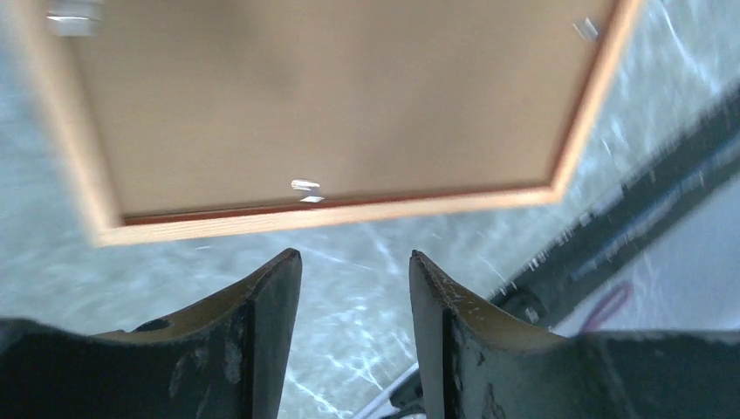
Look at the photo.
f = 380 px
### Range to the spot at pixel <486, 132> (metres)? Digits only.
0.268

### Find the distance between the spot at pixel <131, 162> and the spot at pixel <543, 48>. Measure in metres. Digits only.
0.263

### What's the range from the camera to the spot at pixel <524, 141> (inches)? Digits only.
11.0

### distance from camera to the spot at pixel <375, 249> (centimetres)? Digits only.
30.6

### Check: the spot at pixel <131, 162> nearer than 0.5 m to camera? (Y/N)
Y.

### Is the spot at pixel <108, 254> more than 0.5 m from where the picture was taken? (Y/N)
N.

